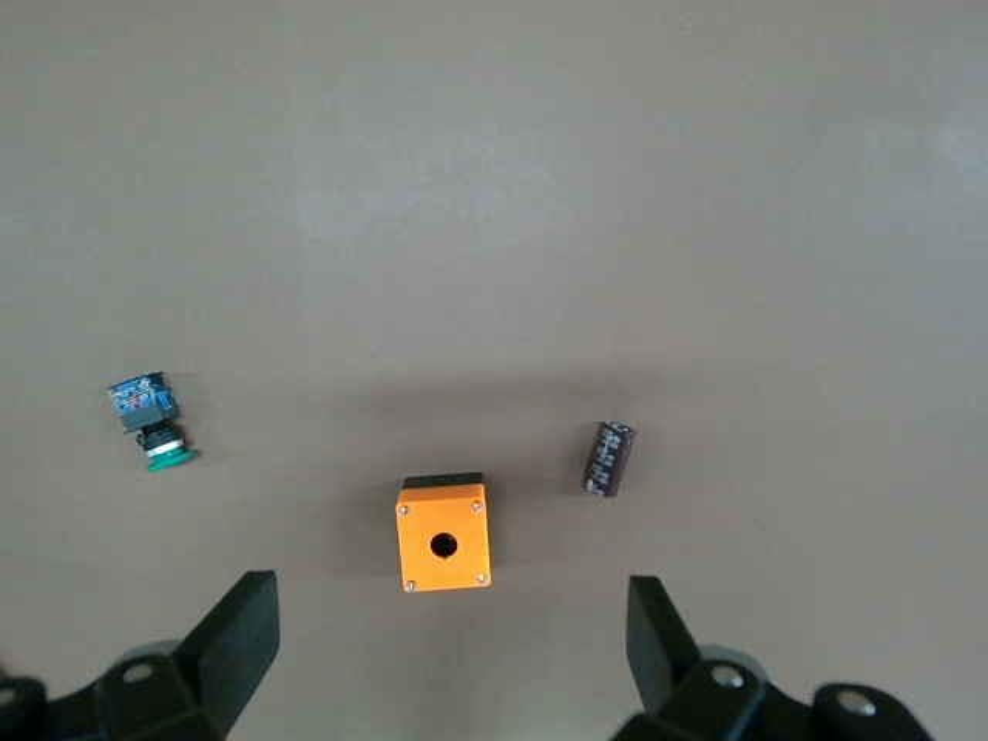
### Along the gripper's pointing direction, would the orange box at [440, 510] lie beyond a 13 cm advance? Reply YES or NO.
YES.

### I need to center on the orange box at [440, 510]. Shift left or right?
Left.

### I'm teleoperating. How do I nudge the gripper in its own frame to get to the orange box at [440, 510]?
Left by 3.2 cm, then down by 8.6 cm, then forward by 30.8 cm.

